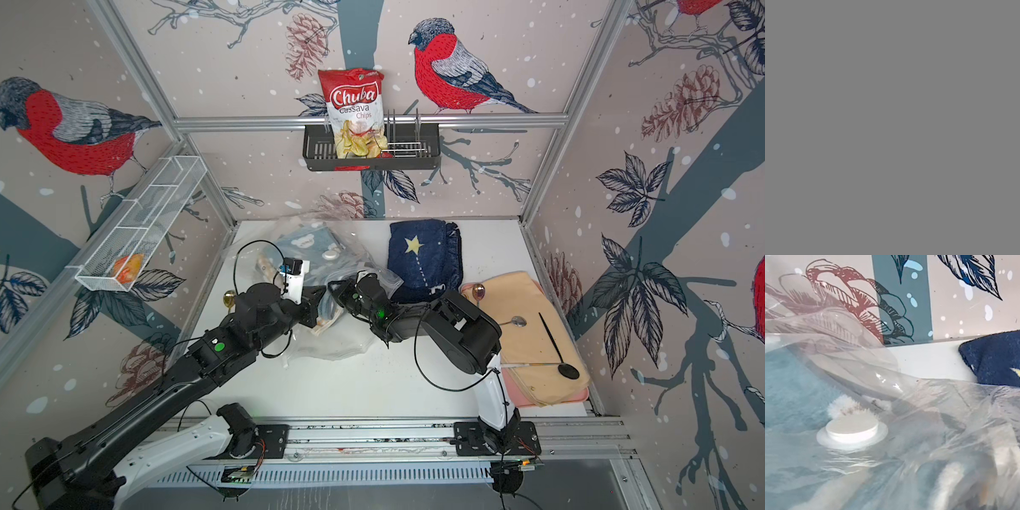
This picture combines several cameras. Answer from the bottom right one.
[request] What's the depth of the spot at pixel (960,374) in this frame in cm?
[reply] 55.5
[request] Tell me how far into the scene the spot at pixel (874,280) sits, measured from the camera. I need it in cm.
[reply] 59.9
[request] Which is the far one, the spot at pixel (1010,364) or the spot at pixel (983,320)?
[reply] spot at pixel (983,320)
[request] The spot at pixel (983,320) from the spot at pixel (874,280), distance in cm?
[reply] 20.9
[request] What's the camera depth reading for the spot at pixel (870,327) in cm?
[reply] 63.6
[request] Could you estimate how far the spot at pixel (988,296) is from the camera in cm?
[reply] 64.2
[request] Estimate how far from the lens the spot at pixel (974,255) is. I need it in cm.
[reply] 59.9
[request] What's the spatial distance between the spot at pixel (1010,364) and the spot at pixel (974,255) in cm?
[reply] 19.8
